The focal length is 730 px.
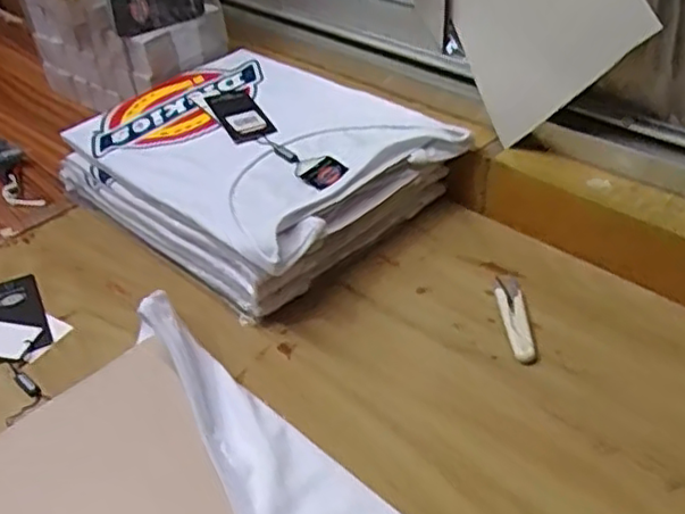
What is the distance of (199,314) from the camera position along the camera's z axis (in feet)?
2.11

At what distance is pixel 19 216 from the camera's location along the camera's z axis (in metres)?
0.82

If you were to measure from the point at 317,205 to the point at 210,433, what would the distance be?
225 mm

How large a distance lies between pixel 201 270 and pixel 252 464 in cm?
21.3

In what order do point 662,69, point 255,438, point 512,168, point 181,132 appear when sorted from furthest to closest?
point 181,132 > point 512,168 > point 662,69 > point 255,438

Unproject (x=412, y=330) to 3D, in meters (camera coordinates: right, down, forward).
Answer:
(0.060, 0.063, 0.633)

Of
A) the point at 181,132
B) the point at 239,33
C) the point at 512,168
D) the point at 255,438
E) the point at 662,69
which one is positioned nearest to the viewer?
the point at 255,438

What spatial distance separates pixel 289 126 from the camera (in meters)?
0.76

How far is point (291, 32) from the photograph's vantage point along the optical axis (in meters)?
0.92

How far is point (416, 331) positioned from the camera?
63.2cm

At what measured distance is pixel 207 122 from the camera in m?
0.79

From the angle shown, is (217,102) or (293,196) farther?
(217,102)

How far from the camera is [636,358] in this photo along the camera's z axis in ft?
1.95

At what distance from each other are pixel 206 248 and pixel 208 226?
23 millimetres

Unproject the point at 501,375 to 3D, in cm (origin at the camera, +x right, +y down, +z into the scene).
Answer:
(12.7, 9.5, 58.9)

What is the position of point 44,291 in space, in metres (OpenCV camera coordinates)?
(-0.282, 0.033, 0.683)

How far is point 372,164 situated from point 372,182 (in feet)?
0.06

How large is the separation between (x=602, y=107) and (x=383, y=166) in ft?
0.66

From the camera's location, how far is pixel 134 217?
2.407 ft

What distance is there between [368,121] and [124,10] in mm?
319

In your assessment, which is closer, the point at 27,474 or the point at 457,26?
the point at 27,474

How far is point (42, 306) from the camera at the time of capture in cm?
65.9

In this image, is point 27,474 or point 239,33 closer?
point 27,474
